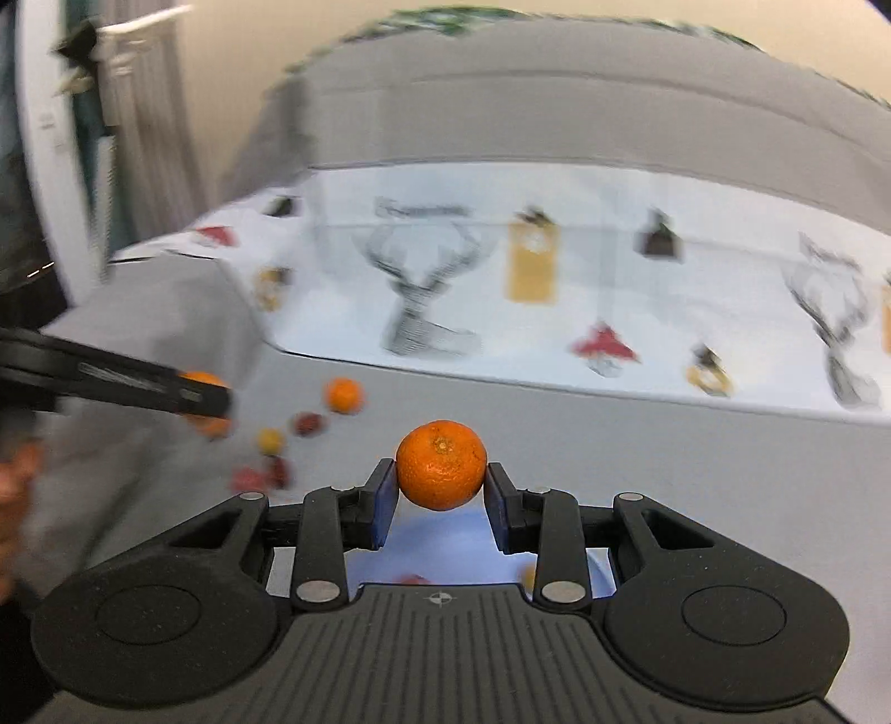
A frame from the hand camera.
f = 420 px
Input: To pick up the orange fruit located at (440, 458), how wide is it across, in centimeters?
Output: Something like 3.0 centimeters.
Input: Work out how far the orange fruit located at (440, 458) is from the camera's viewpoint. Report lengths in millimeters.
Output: It's about 134 millimeters away.
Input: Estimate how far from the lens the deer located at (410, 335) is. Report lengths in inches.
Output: 21.2 inches, roughly.
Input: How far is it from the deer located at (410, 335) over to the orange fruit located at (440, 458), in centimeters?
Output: Somewhere around 41.5 centimeters.
